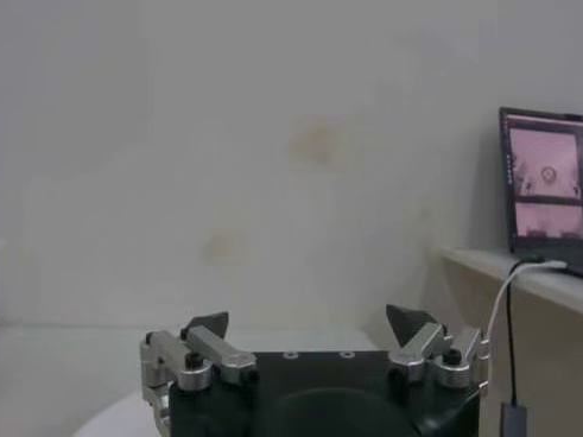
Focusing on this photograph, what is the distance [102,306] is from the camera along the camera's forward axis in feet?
2.000

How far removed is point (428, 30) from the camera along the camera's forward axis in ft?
2.140

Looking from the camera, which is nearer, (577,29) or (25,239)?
(25,239)

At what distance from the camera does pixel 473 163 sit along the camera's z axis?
0.694m

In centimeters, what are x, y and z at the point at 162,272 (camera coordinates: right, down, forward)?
(-20.4, 8.5, 62.0)

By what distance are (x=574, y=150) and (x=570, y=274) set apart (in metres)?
0.291

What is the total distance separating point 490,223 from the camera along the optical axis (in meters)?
0.713

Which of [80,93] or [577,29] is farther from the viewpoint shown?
[577,29]

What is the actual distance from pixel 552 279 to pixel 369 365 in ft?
1.399

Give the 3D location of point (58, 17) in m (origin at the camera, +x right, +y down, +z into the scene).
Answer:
(-0.341, -0.294, 0.576)

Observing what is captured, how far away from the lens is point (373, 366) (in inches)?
6.19

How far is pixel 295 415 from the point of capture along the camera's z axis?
125 mm

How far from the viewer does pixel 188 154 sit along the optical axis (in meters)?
0.610

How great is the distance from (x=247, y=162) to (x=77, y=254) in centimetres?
29.6

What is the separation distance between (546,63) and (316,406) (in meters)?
0.798

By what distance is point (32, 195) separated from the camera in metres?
0.581

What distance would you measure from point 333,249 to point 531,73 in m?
0.473

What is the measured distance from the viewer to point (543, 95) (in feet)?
2.306

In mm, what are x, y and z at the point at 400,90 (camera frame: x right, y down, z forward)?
(181, -212, 655)

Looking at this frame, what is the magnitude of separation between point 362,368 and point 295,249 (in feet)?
1.638
